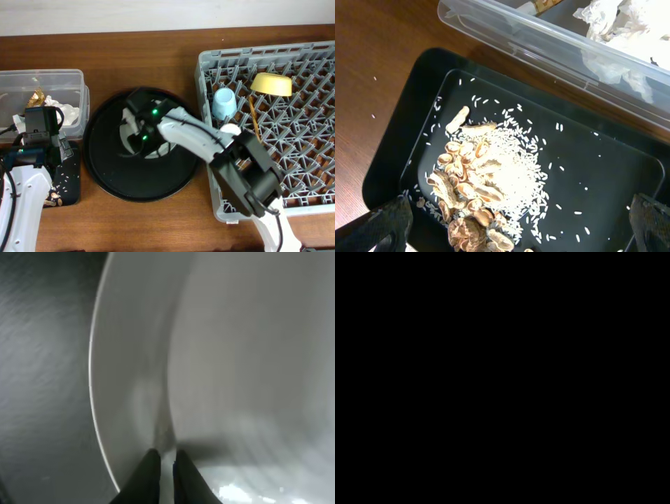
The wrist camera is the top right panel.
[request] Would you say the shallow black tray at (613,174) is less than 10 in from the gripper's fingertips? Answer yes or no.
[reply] Yes
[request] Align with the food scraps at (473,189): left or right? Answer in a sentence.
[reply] Compared with the jaws, the food scraps at (473,189) is off to the left.
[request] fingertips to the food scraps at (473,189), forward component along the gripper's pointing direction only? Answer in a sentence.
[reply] Measured along the approach axis, the fingertips are short of the food scraps at (473,189) by 11.5 cm.
